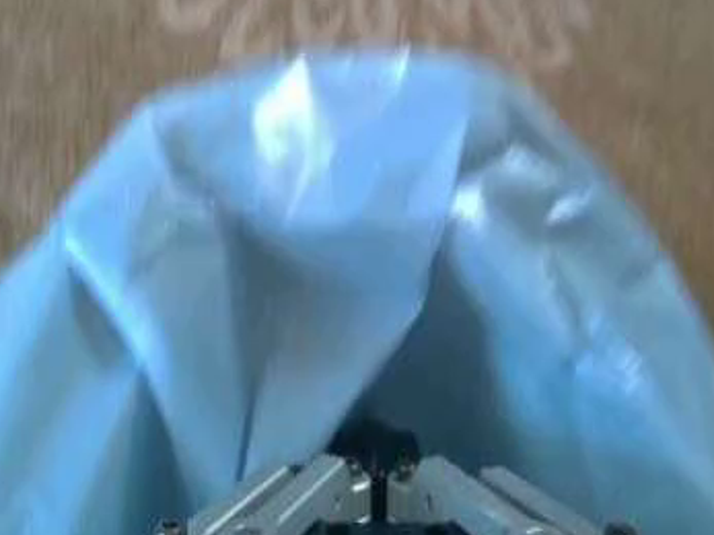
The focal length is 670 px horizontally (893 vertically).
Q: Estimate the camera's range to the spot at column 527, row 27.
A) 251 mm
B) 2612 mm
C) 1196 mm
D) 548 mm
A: D
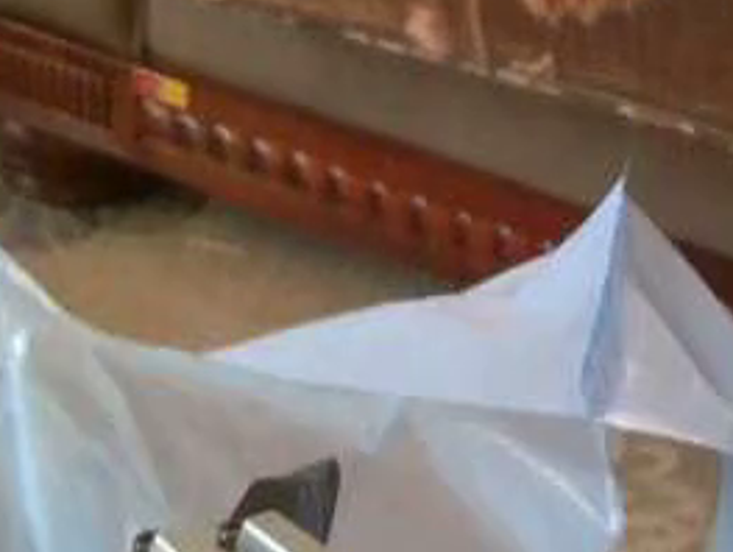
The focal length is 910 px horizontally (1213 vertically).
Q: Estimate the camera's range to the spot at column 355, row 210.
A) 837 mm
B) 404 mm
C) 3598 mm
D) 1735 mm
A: A
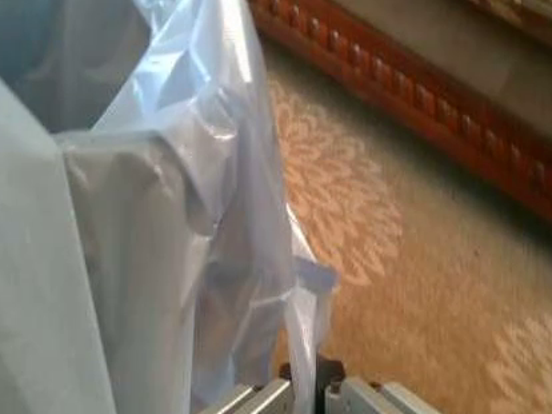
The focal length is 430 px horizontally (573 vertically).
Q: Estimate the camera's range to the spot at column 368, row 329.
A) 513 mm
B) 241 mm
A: A
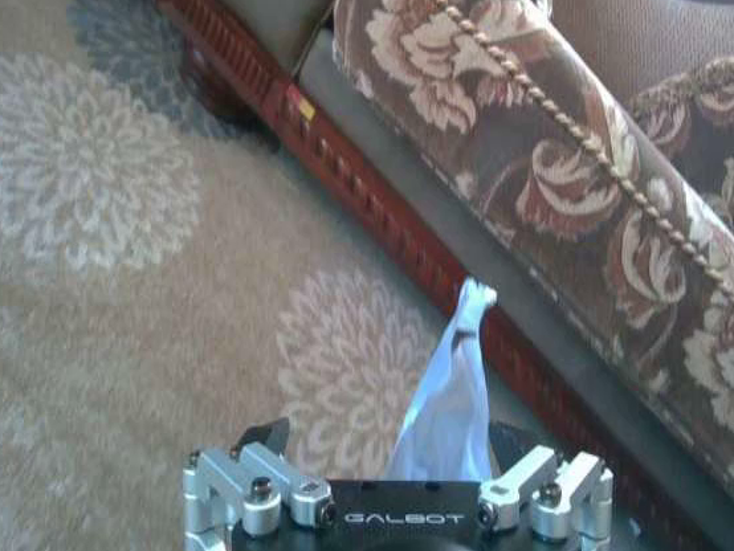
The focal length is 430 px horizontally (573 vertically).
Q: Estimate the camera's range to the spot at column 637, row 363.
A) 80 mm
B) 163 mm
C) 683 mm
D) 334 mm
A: C
